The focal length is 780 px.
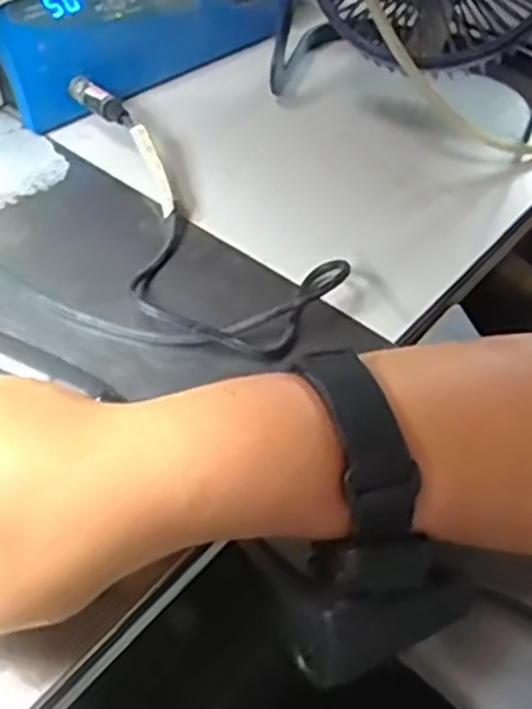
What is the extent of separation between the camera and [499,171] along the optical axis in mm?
485

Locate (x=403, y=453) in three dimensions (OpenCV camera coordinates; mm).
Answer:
(48, 35, 281)

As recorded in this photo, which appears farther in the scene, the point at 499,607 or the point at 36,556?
the point at 499,607

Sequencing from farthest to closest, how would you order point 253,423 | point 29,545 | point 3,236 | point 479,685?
point 3,236 → point 479,685 → point 253,423 → point 29,545

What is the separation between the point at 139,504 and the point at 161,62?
14.56 inches

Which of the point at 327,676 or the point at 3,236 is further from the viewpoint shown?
the point at 3,236

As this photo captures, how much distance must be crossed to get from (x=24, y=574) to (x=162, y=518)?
46 mm

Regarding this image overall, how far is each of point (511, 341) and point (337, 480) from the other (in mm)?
125

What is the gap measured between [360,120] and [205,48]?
12.2 centimetres

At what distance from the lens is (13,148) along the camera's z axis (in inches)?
19.10

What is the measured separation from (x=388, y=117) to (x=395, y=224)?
13.0cm

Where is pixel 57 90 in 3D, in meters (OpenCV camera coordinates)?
(-0.135, -0.171, 0.487)

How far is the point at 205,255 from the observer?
1.398ft

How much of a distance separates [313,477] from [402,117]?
1.122ft

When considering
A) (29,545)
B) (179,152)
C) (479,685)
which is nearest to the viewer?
(29,545)

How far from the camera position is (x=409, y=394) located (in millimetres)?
293

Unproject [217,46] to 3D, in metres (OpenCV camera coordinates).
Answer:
(-0.035, -0.220, 0.538)

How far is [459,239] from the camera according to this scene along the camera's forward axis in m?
0.436

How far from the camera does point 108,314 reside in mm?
389

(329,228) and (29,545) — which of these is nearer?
(29,545)

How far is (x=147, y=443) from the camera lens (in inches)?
10.11

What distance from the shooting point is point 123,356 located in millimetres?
373

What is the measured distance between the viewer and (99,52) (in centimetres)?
49.8
